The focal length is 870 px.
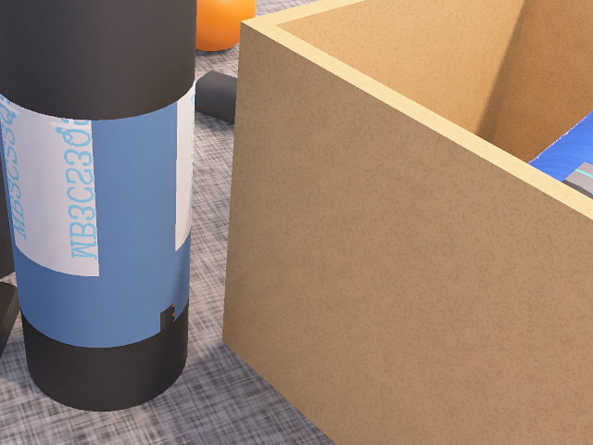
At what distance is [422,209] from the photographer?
29.6 cm

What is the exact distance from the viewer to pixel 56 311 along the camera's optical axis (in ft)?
1.17

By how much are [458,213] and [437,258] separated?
21 mm

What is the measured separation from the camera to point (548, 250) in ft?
0.86

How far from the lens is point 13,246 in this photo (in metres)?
0.36

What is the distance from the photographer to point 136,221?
1.098 ft

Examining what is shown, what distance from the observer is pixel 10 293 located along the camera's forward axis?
430 mm

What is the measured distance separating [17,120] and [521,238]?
180 mm

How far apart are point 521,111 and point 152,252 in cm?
24.0

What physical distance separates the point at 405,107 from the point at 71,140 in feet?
0.39

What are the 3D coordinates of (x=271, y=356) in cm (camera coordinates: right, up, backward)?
(-1.1, -6.2, -40.3)

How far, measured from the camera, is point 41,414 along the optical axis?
38.6 cm

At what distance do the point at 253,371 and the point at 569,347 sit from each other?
0.615 ft

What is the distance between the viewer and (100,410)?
0.39 m

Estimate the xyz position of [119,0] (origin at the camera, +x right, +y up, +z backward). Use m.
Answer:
(-0.058, 0.073, -0.284)

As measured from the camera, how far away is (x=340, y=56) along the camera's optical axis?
37.2 centimetres

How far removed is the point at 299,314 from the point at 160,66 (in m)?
0.13

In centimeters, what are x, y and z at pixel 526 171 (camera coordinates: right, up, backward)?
(7.0, 1.5, -26.4)
